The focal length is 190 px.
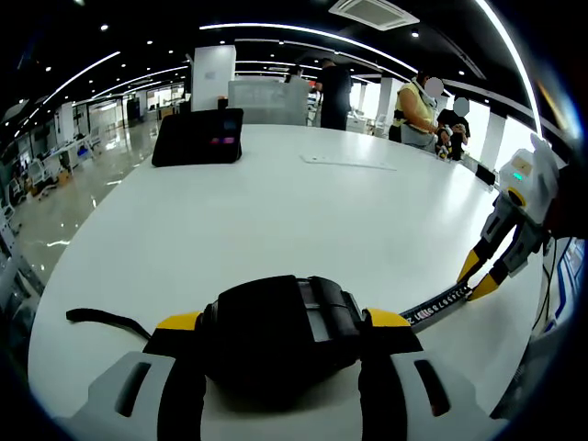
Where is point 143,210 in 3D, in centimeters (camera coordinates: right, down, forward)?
(-23.2, -2.0, 24.5)

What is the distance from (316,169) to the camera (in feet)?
1.415

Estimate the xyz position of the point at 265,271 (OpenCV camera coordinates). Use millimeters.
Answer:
(-24, 47, 188)

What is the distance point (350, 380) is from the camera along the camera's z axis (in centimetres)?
10.5

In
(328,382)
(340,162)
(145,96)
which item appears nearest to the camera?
(328,382)

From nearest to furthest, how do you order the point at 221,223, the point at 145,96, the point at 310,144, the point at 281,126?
the point at 221,223 < the point at 310,144 < the point at 281,126 < the point at 145,96

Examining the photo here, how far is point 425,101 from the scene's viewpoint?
3.367 feet

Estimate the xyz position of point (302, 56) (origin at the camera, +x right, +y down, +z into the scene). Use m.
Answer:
(0.363, -4.801, 4.047)

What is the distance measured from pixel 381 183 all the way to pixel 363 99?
21.877 feet

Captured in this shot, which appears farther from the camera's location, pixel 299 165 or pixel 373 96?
pixel 373 96

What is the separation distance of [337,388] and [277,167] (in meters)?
0.403

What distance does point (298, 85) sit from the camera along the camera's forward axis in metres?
0.980

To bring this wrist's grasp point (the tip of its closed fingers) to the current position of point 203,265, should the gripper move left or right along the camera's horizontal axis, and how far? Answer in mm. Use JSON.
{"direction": "left", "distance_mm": 93}

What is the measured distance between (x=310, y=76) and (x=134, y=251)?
673.7 cm

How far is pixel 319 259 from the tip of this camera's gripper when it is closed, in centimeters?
9.8

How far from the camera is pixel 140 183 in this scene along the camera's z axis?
319 millimetres

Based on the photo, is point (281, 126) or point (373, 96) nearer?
point (281, 126)

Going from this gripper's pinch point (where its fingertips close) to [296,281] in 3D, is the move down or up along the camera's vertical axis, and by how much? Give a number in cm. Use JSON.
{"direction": "up", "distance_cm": 3.5}

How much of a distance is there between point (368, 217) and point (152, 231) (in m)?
0.317

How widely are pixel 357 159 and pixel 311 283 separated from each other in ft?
1.855

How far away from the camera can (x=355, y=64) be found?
4382 millimetres

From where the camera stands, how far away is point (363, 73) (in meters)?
4.740

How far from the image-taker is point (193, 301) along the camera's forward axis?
14.8cm

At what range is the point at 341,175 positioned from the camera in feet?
1.374

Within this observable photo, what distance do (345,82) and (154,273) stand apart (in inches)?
81.21

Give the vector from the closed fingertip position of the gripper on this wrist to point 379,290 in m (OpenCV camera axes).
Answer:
(0.089, 0.011, 0.062)

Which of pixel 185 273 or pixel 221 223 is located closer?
pixel 185 273
